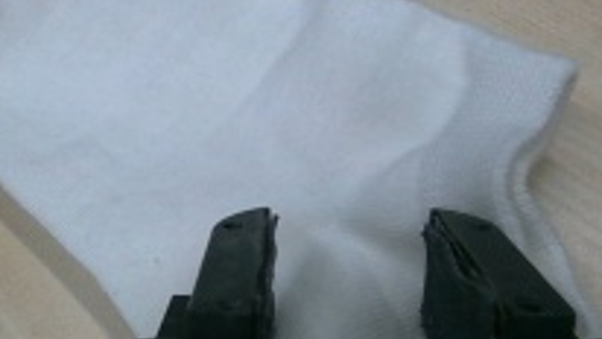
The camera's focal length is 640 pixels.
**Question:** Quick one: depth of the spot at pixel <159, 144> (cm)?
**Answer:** 12.9 centimetres

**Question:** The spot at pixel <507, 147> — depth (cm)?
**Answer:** 10.0 centimetres

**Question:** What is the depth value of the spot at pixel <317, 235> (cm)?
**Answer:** 10.2 centimetres

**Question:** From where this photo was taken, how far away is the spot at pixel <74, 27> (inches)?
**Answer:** 6.2 inches

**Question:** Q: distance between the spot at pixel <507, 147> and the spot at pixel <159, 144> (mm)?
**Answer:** 68 millimetres

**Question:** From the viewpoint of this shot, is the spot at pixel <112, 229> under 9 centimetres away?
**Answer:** no

